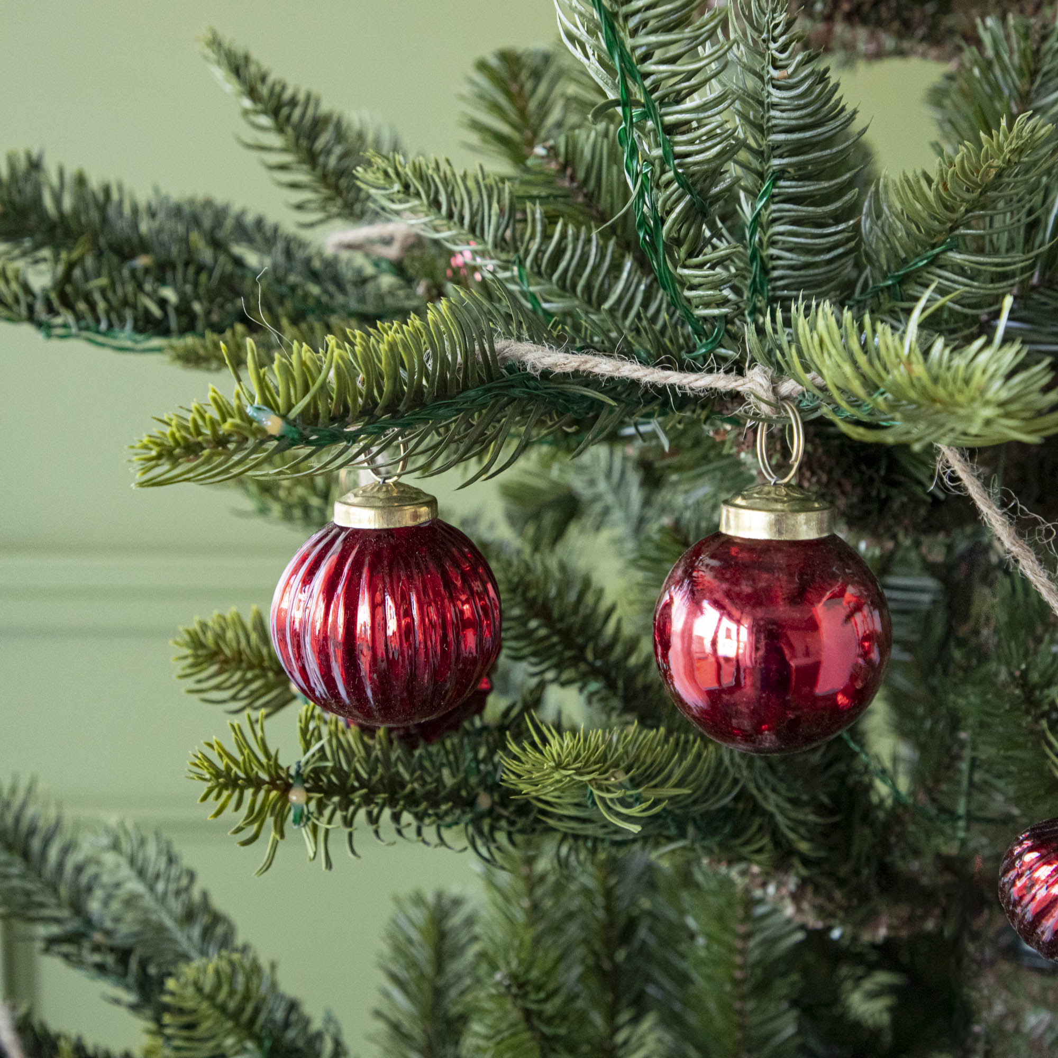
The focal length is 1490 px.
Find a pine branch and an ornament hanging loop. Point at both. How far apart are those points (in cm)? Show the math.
Pine branch: at (387, 405), depth ≈ 26.8 cm
Ornament hanging loop: at (793, 446), depth ≈ 28.8 cm
Gap in the image plane ≈ 7.7 cm
Depth gap = 28.8 - 26.8 = 2.0 cm
Straight-line distance = sqrt(gap in the image plane^2 + depth gap^2) = sqrt(7.7^2 + 2.0^2) = 8.0 cm
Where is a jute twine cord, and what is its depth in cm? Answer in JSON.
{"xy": [654, 374], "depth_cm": 28.5}
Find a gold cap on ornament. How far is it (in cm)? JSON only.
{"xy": [776, 514], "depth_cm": 28.9}
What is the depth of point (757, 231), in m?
0.29
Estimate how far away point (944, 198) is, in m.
0.29
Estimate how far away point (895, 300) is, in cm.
31.2
